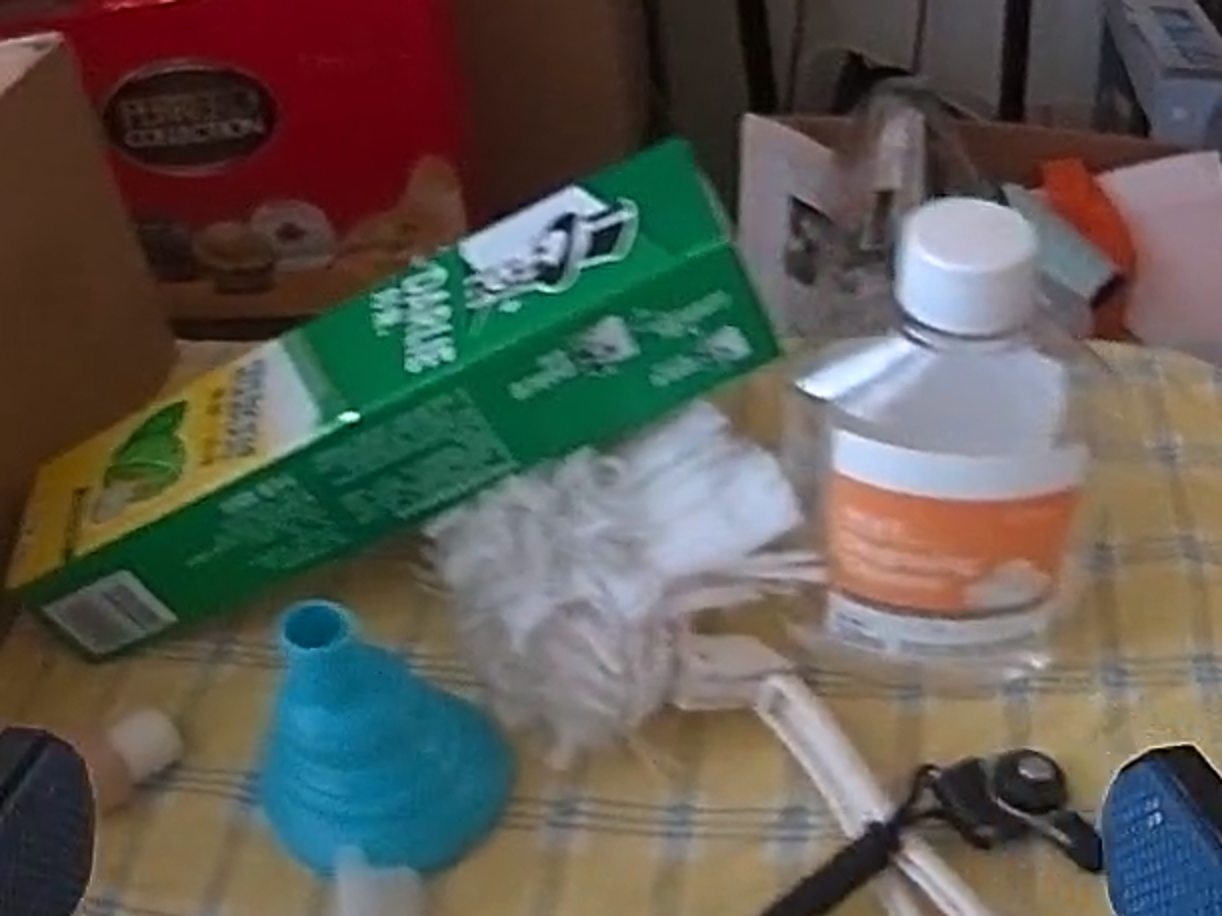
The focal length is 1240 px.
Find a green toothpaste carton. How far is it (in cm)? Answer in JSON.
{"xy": [393, 403], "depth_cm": 31.4}
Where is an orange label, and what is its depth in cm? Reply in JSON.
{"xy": [949, 461], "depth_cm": 26.6}
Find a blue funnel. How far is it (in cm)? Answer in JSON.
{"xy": [371, 735], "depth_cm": 28.0}
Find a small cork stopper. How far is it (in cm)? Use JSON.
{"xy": [141, 751], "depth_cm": 31.5}
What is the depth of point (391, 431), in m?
0.318
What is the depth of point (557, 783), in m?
0.313
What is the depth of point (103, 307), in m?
0.419
